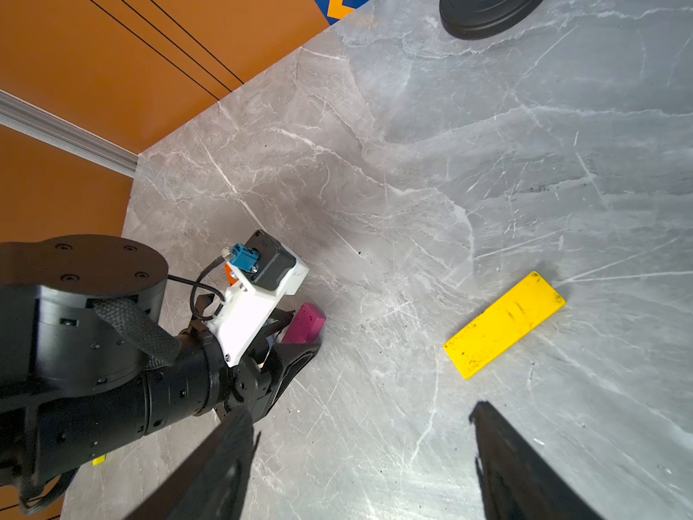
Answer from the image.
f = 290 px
What is the true length of the yellow block at (524, 307), not its size in pixels? Answer in centimetres.
8.9 centimetres
How far from the yellow block at (524, 307) is the pink block at (308, 322)? Answer in centimetres.
20.7 centimetres
Along the viewing direction, how far away is the yellow block at (524, 307)? Answer in centimetres.
21.6 centimetres
Quick one: depth of the pink block at (308, 322)? Answer in centimetres.
31.4 centimetres
